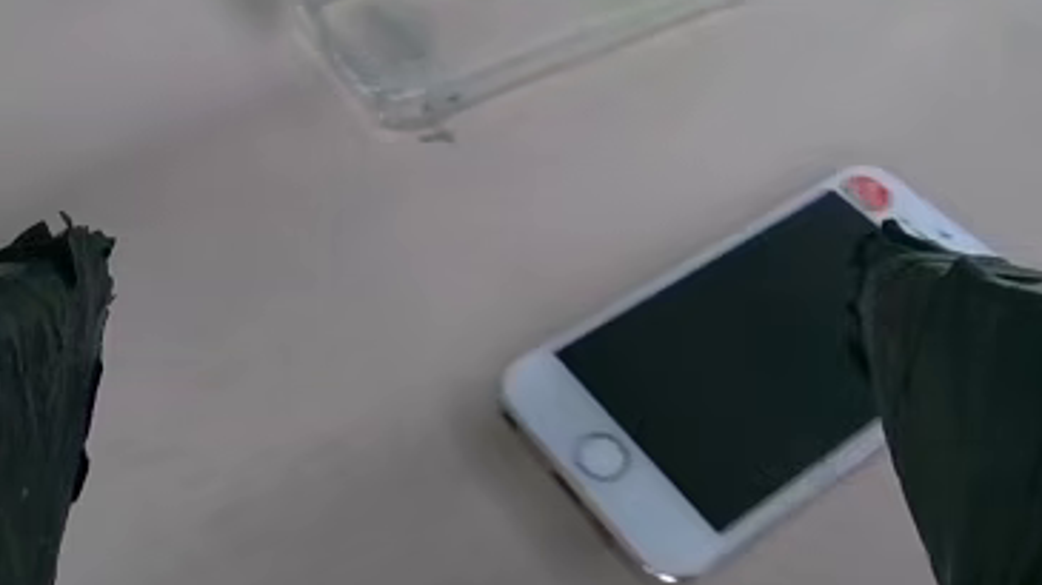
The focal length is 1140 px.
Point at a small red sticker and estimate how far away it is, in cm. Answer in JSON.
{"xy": [872, 195], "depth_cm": 25.6}
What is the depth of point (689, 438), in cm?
21.5
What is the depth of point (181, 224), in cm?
25.8
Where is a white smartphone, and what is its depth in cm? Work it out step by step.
Location: (706, 403)
Opposite edges: (696, 258), (842, 476)
Apparent span = sqrt((842 - 696)^2 + (476 - 258)^2) = 262 px
Actual span: about 5.3 cm
Depth = focal length * actual span / apparent span = 1140 * 5.3 / 262 = 23.1 cm
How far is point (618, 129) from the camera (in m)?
0.279
